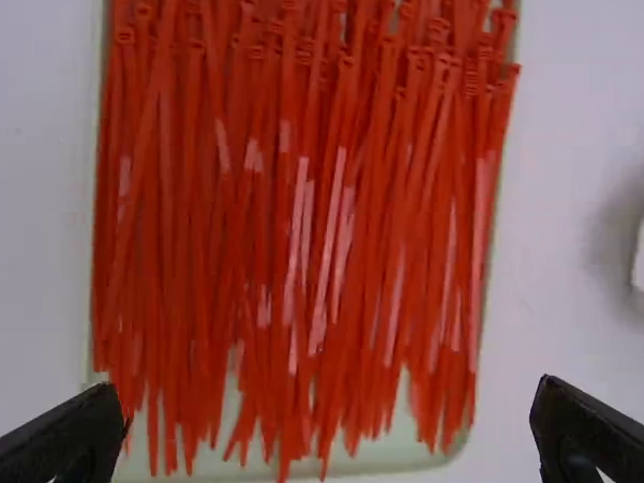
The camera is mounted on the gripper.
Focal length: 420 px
[INFO] the point at <414, 276> camera range (cm): 29
[INFO] range to the point at <539, 261> (cm): 32
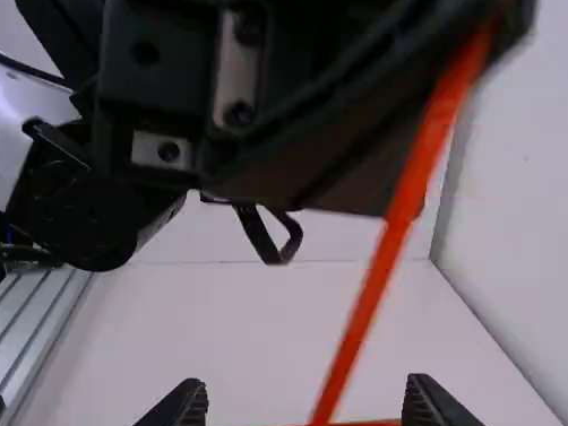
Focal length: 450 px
[INFO] the point at <44, 407> camera range (cm): 53
[INFO] range to the point at <556, 414> (cm): 57
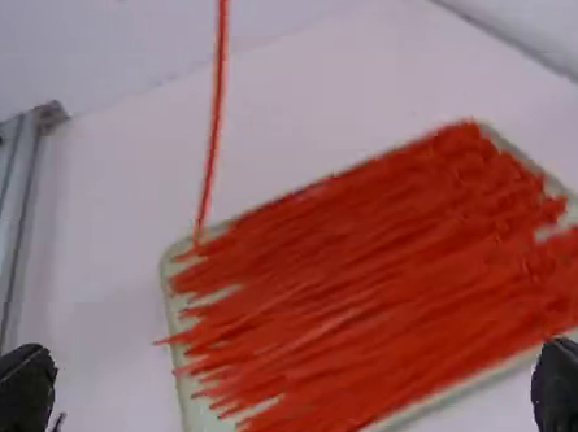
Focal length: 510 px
[INFO] the point at <57, 315> camera range (cm): 52
[INFO] range to the point at <387, 397> (cm): 36
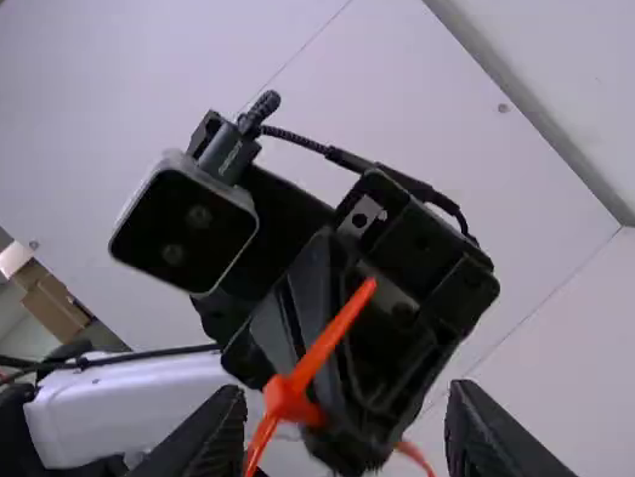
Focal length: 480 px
[INFO] the point at <339, 50> camera range (cm): 79
[INFO] range to the point at <321, 78> (cm): 79
